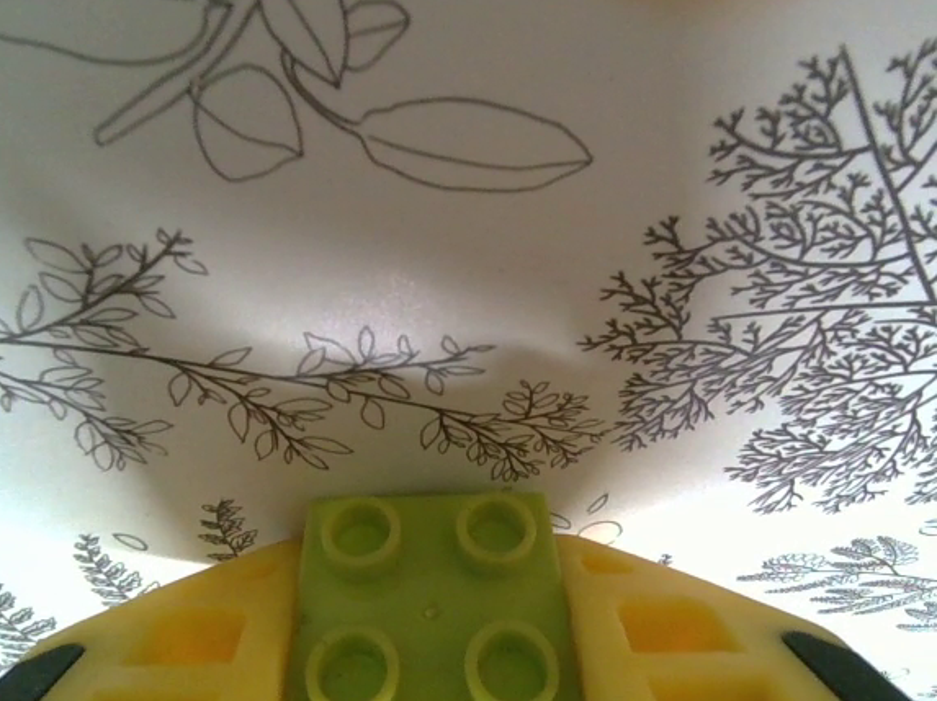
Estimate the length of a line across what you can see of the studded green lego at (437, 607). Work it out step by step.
Physical size ≈ 3.1 cm
Opposite edges: (298, 607), (568, 607)
Size in the image = 568 - 298 = 270 px
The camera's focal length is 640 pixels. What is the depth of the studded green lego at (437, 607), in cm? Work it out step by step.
Distance = focal length · physical size / size in the image = 640 · 3.1 / 270 = 7.3 cm
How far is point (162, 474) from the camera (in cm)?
7.8
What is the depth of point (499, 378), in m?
0.073
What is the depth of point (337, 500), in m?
0.083
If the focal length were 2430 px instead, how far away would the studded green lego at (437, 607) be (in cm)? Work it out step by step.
Distance = focal length · physical size / size in the image = 2430 · 3.1 / 270 = 27.9 cm
